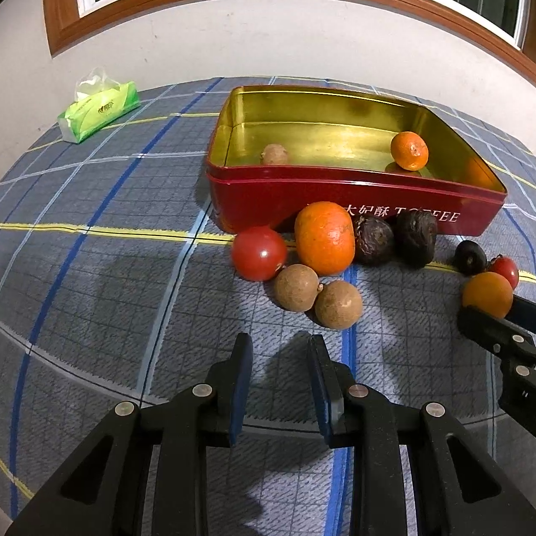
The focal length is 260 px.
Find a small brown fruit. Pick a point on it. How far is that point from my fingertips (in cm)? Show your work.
Where the fingertips would meet: at (278, 341), depth: about 13.1 cm
Small brown fruit: at (338, 307), depth: about 12.0 cm
Ahead = object depth - fingertip depth = 12.0 - 13.1 = -1.1 cm
Right of the fingertips: about 2.9 cm
Down from the fingertips: about -1.9 cm
Straight-line distance = sqrt(ahead^2 + right^2 + down^2) = sqrt((-1.1)^2 + 2.9^2 + (-1.9)^2) = 3.6 cm
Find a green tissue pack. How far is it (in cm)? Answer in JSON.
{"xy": [102, 100], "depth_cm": 26.8}
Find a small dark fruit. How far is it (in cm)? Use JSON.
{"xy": [373, 237], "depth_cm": 14.4}
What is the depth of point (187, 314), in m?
0.138
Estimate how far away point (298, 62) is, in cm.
47.3
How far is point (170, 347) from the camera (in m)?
0.127
